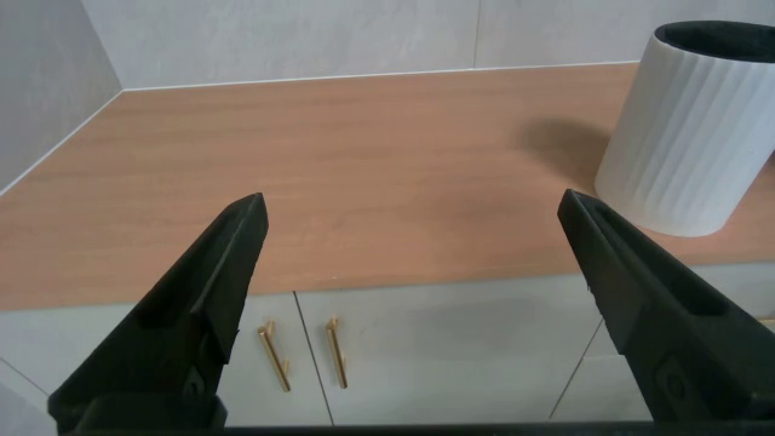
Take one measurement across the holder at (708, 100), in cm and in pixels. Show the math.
Actual size ≈ 23.8 cm
Opposite edges: (658, 231), (739, 23)
Apparent size = √((739 - 658)² + (231 - 23)²) = 223 px
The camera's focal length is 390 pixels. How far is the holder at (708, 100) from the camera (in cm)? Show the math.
Depth = focal length × actual size / apparent size = 390 × 23.8 / 223 = 41.6 cm
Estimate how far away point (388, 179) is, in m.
0.557
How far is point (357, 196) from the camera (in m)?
0.527
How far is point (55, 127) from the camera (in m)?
0.675
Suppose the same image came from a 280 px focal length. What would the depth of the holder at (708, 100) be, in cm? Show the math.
Depth = focal length × actual size / apparent size = 280 × 23.8 / 223 = 29.9 cm
